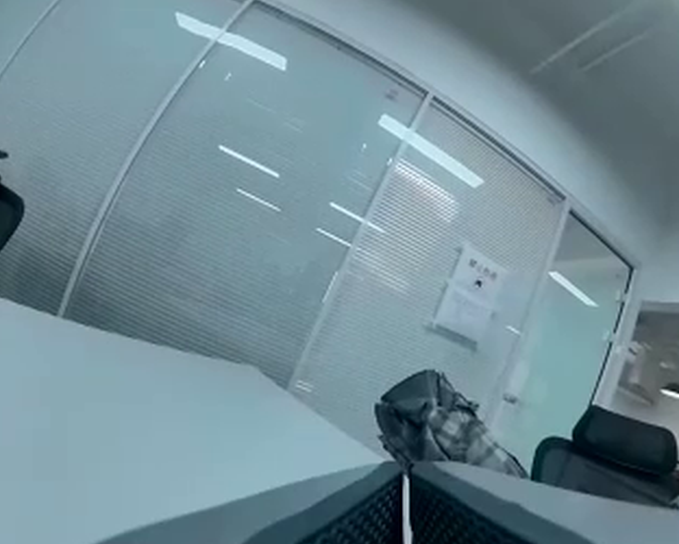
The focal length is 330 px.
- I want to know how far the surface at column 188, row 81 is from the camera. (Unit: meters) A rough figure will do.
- approximately 1.38 m
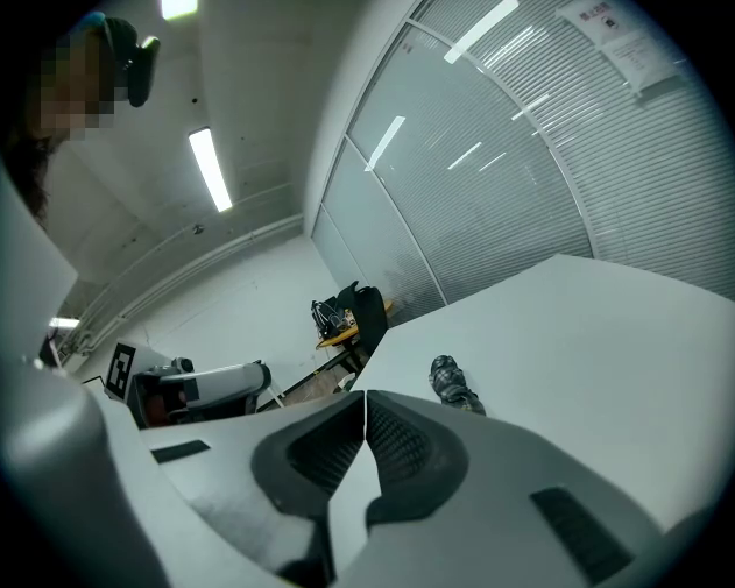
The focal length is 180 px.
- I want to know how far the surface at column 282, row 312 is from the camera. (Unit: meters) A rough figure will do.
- approximately 2.73 m
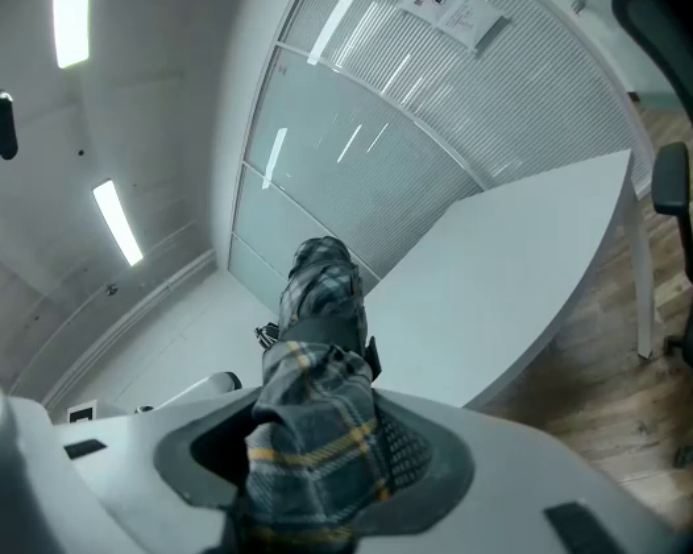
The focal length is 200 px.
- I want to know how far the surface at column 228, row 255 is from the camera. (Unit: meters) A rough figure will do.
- approximately 2.59 m
